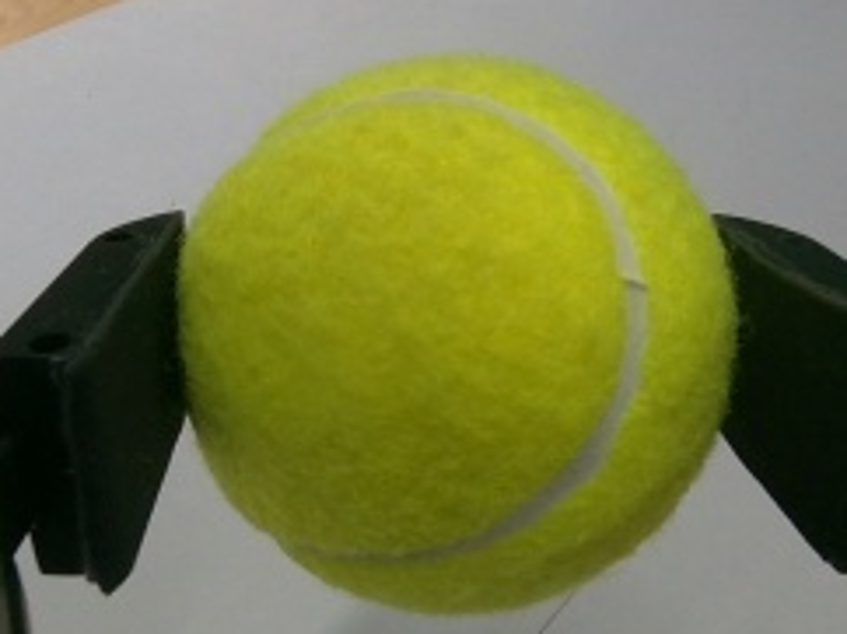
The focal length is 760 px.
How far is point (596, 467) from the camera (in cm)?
8.1
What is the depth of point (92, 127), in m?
0.288
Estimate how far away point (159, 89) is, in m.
0.305
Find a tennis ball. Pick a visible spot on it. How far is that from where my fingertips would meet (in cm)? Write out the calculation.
Where the fingertips would meet: pixel (428, 299), depth ≈ 10.8 cm
Tennis ball: pixel (460, 306), depth ≈ 7.9 cm
Ahead = object depth - fingertip depth = 7.9 - 10.8 = -2.9 cm
Right of the fingertips ≈ 0.2 cm
Down from the fingertips ≈ 0.2 cm
Straight-line distance = sqrt(ahead^2 + right^2 + down^2) = sqrt((-2.9)^2 + 0.2^2 + 0.2^2) = 2.9 cm
